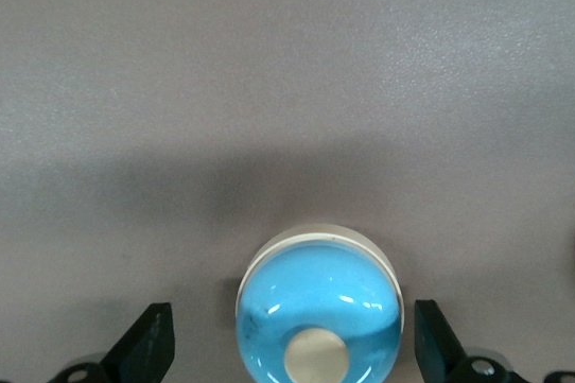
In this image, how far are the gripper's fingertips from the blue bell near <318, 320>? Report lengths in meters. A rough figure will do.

0.04 m

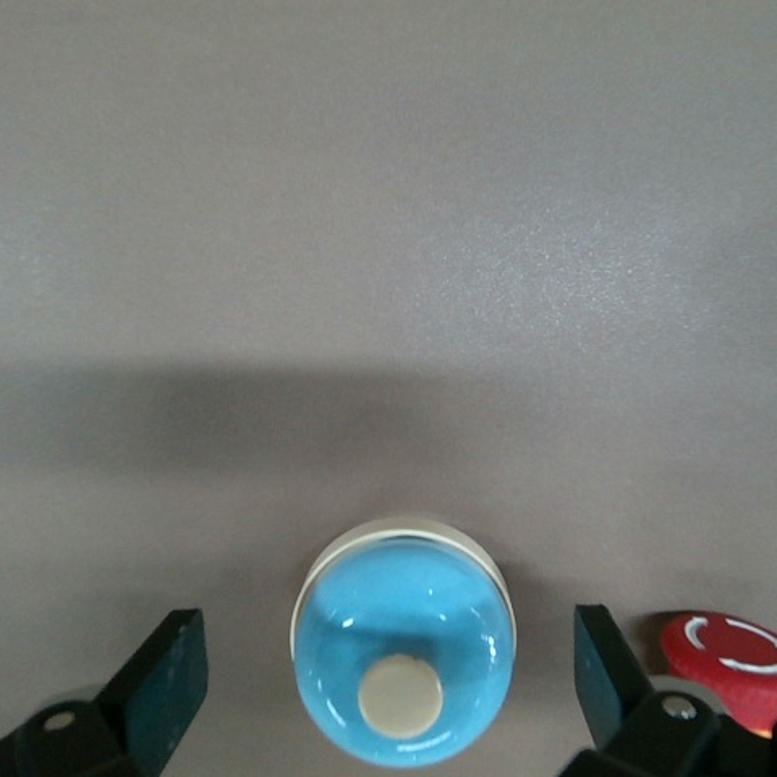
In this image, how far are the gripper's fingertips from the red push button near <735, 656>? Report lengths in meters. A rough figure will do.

0.09 m

